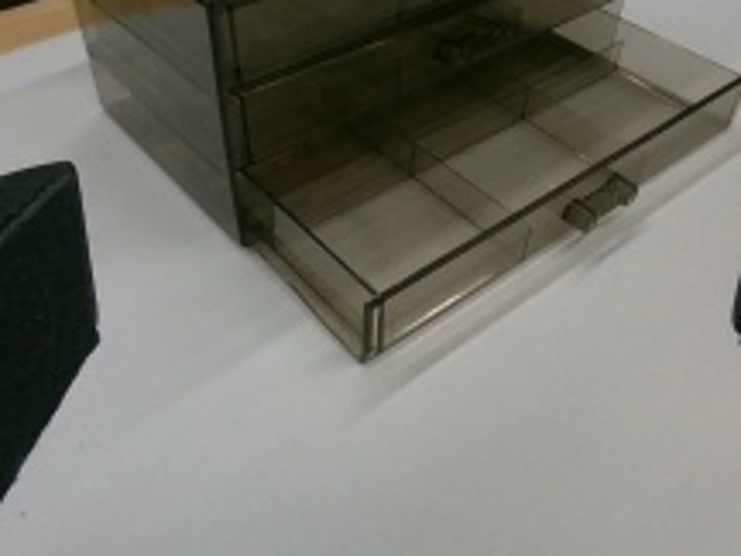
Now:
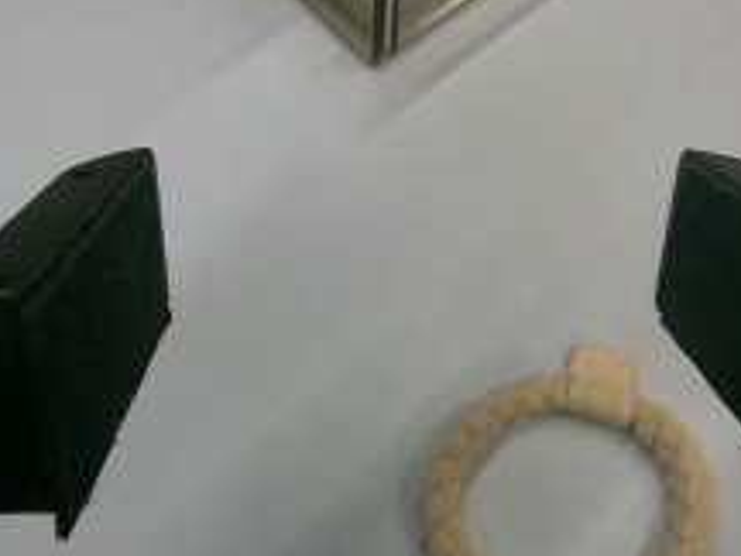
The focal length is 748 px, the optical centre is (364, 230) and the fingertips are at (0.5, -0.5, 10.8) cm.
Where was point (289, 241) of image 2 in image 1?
[281, 508]
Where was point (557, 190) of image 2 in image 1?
[512, 475]
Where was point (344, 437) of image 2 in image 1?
out of view
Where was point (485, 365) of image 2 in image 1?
out of view
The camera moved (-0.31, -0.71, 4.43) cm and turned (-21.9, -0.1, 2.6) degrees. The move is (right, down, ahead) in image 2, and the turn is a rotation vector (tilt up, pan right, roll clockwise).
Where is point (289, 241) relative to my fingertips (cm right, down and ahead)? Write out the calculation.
Match in image 1: (281, 508)
Lens distortion: small, but the parallax is too slight for a reliable depth
Estimated depth ~ 19.0 cm
Right of the camera = (x - centre x) * depth / focal length = (289 - 364) * 19.0 / 748 = -1.9 cm
Down from the camera = (y - centre y) * depth / focal length = (241 - 230) * 19.0 / 748 = 0.3 cm
From the fingertips = (right, down, depth) - fingertips = (-1.9, 0.3, 19.0) - (0.5, -0.5, 10.8) = (-2.4, 0.8, 8.2) cm
Would closing now pinch that exact spot? no
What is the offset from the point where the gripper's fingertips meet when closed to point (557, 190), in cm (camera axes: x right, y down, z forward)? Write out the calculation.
Match in image 1: (512, 475)
Lens distortion: small
With the camera's turn undone = (512, 475) rotated by (21.9, 0.1, -2.6) degrees = (511, 174)
Parallax in x = 511 - 557 = -46 px
Pixels from centre = 511 - 364 = 147 px
Depth = (focal length * move right - pixels from centre * move ahead) / parallax = (748 * (-0.31) - 147 * 4.43) / (-46) = (-231.88 - 651.21) / (-46) = -883.09 / (-46) = 19.2 cm
Right of the camera = (x - centre x) * depth / focal length = (557 - 364) * 19.2 / 748 = 5.0 cm
Down from the camera = (y - centre y) * depth / focal length = (190 - 230) * 19.2 / 748 = -1.0 cm
From the fingertips = (right, down, depth) - fingertips = (5.0, -1.0, 19.2) - (0.5, -0.5, 10.8) = (4.5, -0.5, 8.4) cm
Would closing now pinch that exact spot? no
